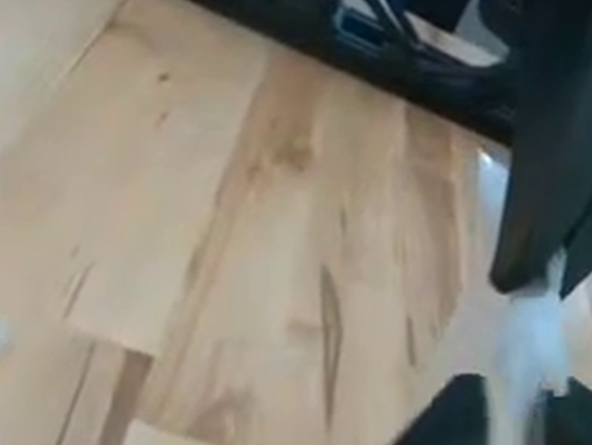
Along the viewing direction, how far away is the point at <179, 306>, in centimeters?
about 33.8cm
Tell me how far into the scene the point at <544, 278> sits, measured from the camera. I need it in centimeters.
about 13.3cm
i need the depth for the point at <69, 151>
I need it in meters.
about 0.392m
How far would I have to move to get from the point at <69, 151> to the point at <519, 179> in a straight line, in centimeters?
about 28.1cm
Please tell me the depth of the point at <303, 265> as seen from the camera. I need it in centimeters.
about 39.1cm
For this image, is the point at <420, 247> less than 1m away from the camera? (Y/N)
Y
